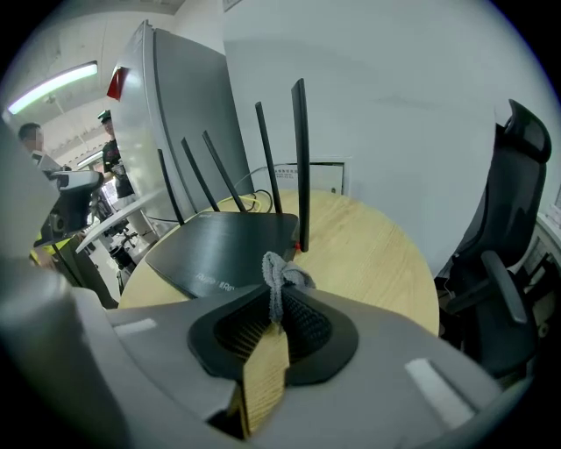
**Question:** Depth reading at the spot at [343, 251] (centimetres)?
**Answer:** 18.4 centimetres

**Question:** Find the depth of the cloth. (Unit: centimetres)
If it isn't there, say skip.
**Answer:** 10.7 centimetres

